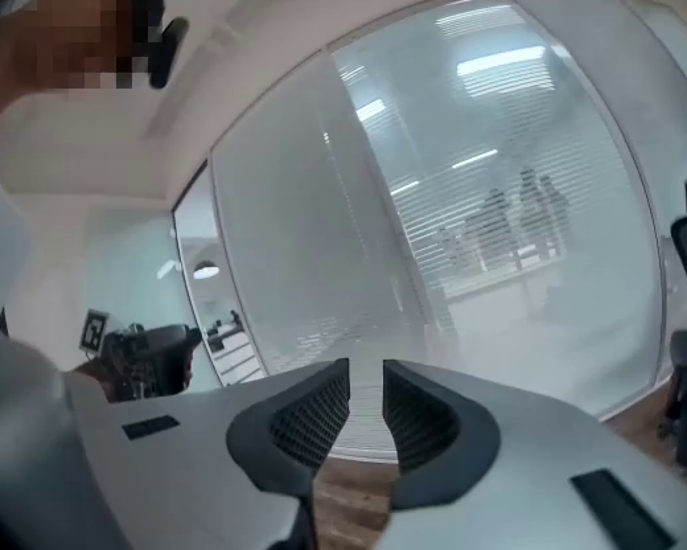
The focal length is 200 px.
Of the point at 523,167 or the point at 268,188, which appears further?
the point at 268,188

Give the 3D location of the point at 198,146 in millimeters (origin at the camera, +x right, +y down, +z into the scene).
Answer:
(-1169, -982, 1226)

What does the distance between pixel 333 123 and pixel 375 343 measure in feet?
3.221

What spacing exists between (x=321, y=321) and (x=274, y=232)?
508 mm

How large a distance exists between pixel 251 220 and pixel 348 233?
2.006 feet

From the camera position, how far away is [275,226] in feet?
3.210

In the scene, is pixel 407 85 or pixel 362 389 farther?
pixel 362 389

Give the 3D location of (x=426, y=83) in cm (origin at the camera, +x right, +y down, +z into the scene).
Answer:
(30.9, -75.1, 54.4)

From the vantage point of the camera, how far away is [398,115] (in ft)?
2.037

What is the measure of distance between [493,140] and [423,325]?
2.373ft

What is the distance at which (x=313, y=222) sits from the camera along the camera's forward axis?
2.858 ft

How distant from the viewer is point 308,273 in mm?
922

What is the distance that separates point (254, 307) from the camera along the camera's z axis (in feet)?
3.747

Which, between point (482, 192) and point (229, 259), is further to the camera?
point (229, 259)

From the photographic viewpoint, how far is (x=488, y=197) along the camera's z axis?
1.752 ft

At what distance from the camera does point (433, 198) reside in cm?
62.2

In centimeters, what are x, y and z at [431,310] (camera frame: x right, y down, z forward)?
(31.7, 13.1, 67.9)

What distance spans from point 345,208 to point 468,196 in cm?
47.0

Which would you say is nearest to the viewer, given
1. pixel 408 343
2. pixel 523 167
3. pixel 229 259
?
pixel 523 167

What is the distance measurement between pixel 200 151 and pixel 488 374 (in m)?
2.247

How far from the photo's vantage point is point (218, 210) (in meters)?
1.196

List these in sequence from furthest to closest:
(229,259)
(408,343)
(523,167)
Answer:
(229,259)
(408,343)
(523,167)

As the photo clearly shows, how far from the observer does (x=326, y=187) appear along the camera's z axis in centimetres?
81.3
